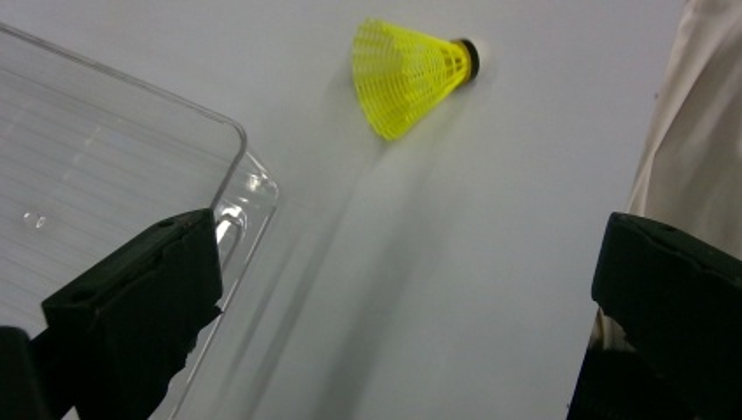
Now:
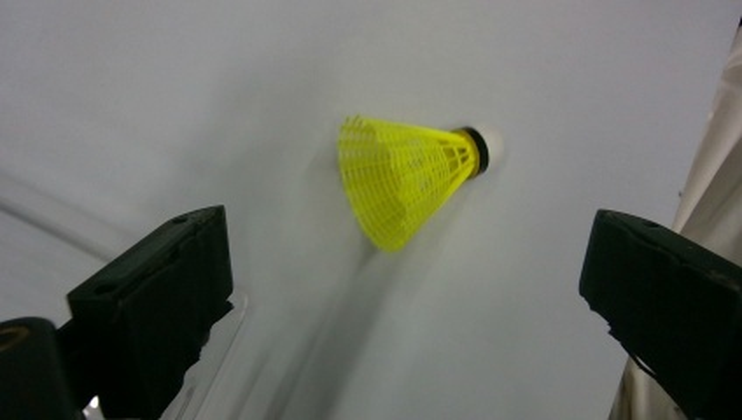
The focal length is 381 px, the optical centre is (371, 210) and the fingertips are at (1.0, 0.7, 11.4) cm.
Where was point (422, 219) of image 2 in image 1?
[421, 115]
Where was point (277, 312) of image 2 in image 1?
[304, 202]
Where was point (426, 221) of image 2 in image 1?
[426, 119]
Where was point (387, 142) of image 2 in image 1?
[396, 47]
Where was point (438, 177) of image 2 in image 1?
[437, 82]
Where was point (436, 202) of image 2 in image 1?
[433, 100]
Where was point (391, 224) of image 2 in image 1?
[392, 115]
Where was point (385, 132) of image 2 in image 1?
[395, 36]
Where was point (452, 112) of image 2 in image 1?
[455, 28]
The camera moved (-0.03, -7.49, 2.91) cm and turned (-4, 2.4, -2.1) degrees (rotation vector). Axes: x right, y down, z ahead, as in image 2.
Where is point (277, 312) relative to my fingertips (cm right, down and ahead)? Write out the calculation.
Match in image 1: (304, 202)
Lens distortion: small
Corrected for the turn = (304, 202) rotated by (4, -2.4, 2.1) degrees = (288, 172)
Disparity in y = 172 - 312 = -140 px
Pixels from centre = 172 - 210 = -38 px
Depth = (focal length · move down - pixels from centre · move ahead) / disparity = (381 · (-7.49) - (-38) · 2.91) / (-140) = (-2853.69 - (-110.58)) / (-140) = -2743.11 / (-140) = 19.6 cm
Right of the camera = (x - centre x) · depth / focal length = (277 - 371) · 19.6 / 381 = -4.8 cm
Down from the camera = (y - centre y) · depth / focal length = (312 - 210) · 19.6 / 381 = 5.2 cm
From the fingertips = (right, down, depth) - fingertips = (-4.8, 5.2, 19.6) - (1.0, 0.7, 11.4) = (-5.8, 4.5, 8.2) cm
Would closing now pinch that exact spot? no
